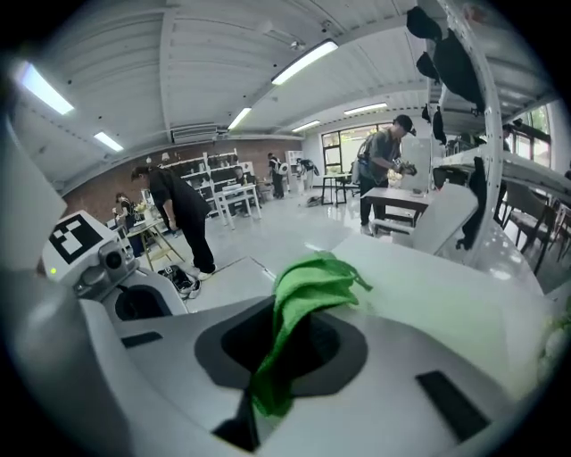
Between the green cloth seen at column 312, row 281 and the spot at column 391, row 130, the one that comes first in depth is the green cloth seen at column 312, row 281.
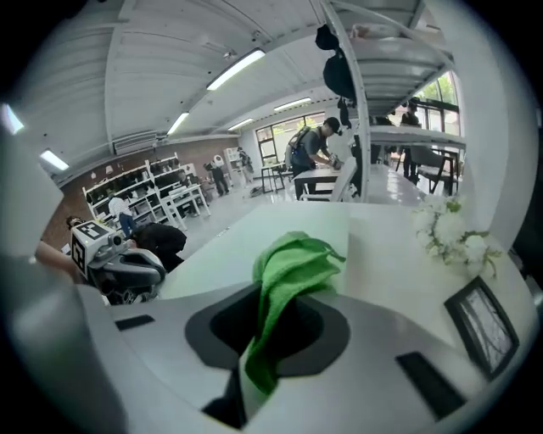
Between the spot at column 226, row 103 and the green cloth seen at column 293, row 268, the one that comes first in depth is the green cloth seen at column 293, row 268.
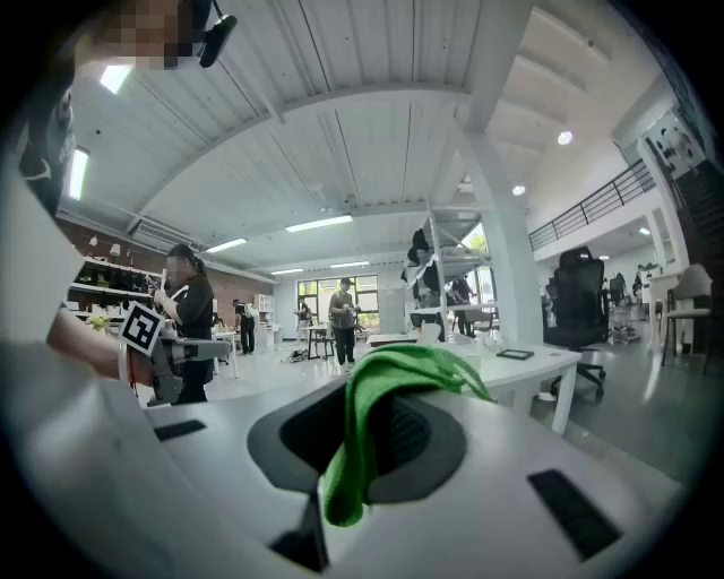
Between the cloth seen at column 363, row 389 and the spot at column 358, row 251, the one that comes first in depth is the cloth seen at column 363, row 389.
